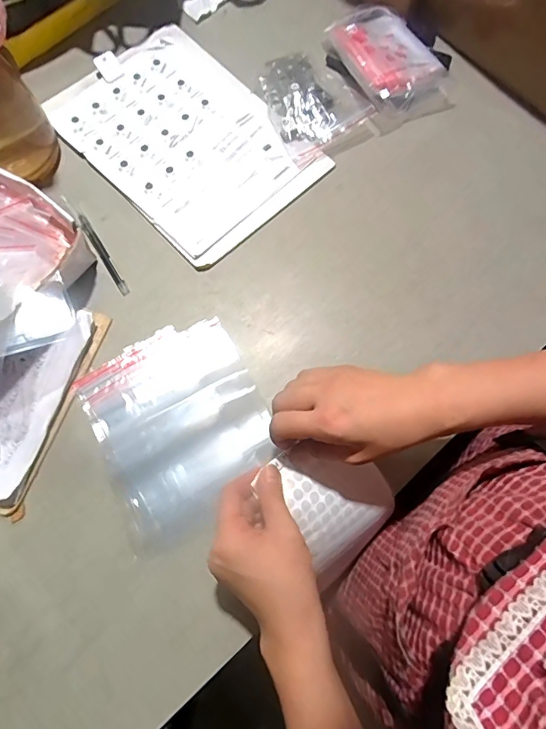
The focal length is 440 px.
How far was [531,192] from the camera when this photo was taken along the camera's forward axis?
562 millimetres

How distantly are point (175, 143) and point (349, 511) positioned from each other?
1.604 feet

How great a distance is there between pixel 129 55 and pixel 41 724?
0.78 metres

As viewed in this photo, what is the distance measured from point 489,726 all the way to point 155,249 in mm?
499

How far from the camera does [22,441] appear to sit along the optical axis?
0.45 meters

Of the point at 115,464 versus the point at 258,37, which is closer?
the point at 115,464

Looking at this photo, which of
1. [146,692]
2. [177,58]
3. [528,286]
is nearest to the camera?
[146,692]

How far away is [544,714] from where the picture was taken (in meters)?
0.21

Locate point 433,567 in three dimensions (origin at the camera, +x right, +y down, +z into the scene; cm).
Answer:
(12.7, 16.0, 34.9)

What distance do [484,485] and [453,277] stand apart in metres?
0.27

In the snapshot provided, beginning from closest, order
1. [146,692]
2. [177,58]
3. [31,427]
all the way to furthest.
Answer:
[146,692]
[31,427]
[177,58]

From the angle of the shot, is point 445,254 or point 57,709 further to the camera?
point 445,254

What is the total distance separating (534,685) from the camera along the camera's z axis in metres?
0.22

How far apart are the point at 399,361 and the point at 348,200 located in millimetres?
220

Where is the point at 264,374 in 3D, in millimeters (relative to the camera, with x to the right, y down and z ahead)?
(-9, 11, 480)

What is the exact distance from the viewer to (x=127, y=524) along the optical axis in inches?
16.91

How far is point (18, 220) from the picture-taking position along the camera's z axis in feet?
1.50

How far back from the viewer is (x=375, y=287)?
52.2 cm

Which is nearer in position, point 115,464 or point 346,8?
point 115,464

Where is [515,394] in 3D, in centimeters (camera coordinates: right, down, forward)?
(18.7, 2.3, 34.1)

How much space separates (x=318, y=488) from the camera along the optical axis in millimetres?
402

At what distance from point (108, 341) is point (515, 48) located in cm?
71.3

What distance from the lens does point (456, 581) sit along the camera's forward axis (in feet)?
1.07
